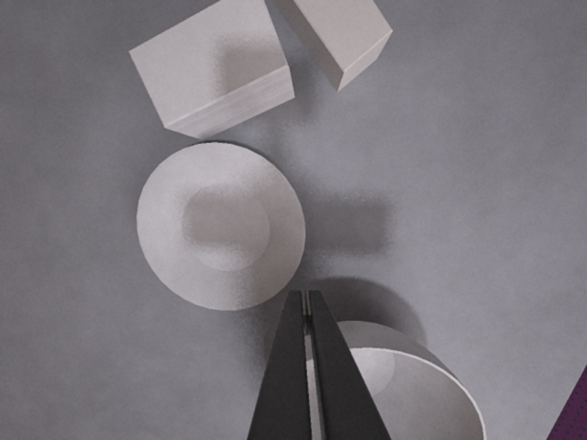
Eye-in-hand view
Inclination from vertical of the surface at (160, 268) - 68 deg
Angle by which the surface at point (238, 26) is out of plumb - 90 deg
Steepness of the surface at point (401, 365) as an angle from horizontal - 46 deg
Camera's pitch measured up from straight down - 12 deg
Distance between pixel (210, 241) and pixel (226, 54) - 0.142 m
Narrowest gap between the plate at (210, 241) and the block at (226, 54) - 0.006 m
